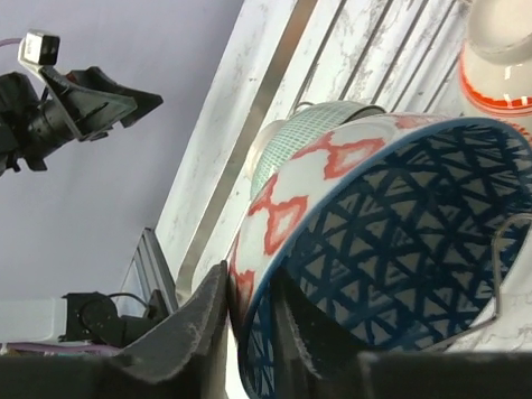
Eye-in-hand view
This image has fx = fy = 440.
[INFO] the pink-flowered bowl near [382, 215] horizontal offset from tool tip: Right: 56mm.
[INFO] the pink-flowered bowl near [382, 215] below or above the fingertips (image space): Above.
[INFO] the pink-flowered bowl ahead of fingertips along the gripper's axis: 39mm.
